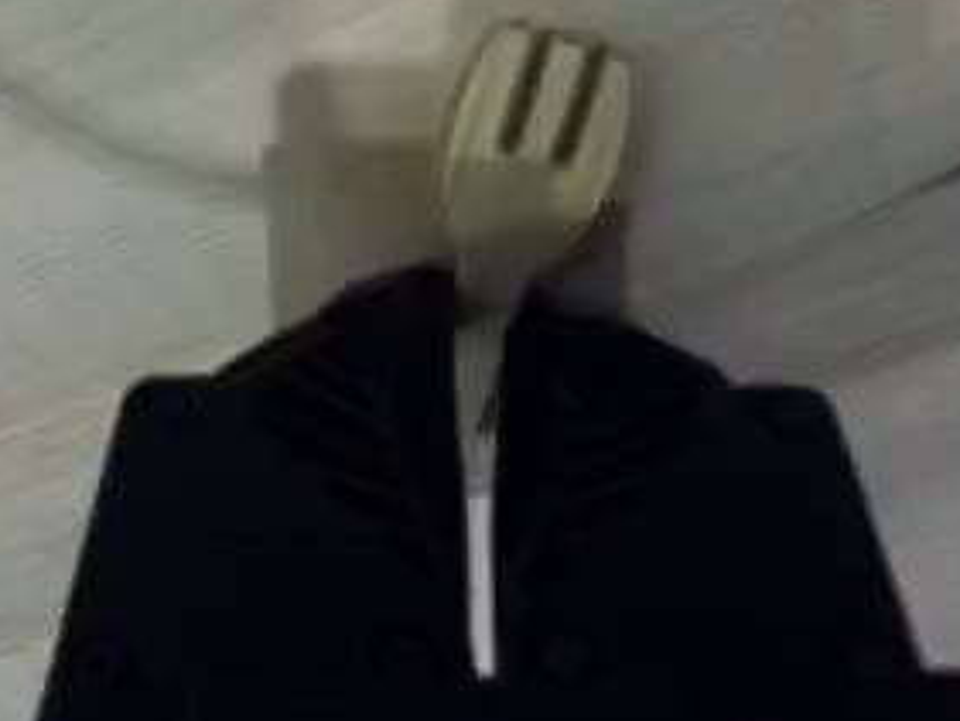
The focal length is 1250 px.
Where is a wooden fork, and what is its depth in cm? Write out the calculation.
Position in the image: (531, 138)
Opposite edges: (438, 144), (616, 194)
Size in the image = sqrt((616 - 438)^2 + (194 - 144)^2) = 185 px
True size ≈ 2.8 cm
Distance = focal length * true size / size in the image = 1250 * 2.8 / 185 = 18.9 cm
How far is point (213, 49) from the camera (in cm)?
18.7
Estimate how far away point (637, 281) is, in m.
0.207
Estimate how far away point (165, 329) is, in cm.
21.1
